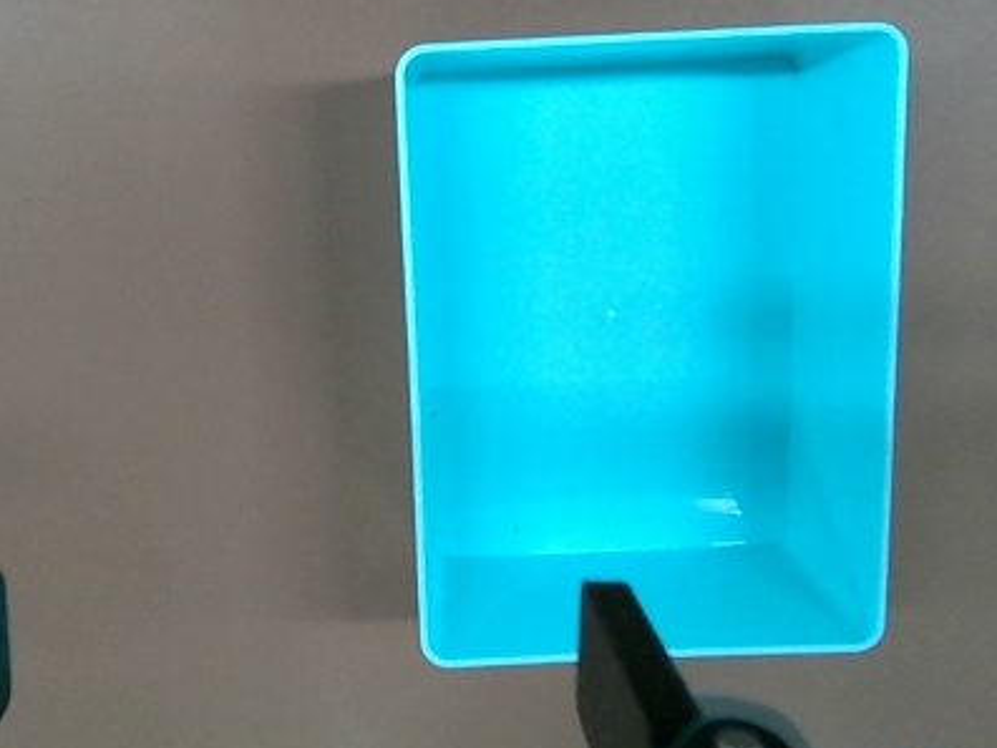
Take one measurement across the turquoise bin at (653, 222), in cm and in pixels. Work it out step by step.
Actual size ≈ 25.8 cm
Opposite edges: (410, 353), (894, 335)
Size in the image = √((894 - 410)² + (353 - 335)²) = 484 px
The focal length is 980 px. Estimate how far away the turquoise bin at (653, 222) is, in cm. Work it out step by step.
Distance = focal length × actual size / size in the image = 980 × 25.8 / 484 = 52.2 cm
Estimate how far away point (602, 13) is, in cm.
55.3
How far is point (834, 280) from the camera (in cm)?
52.8
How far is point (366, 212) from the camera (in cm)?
57.4
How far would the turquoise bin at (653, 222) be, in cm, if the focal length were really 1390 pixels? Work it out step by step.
Distance = focal length × actual size / size in the image = 1390 × 25.8 / 484 = 74.1 cm
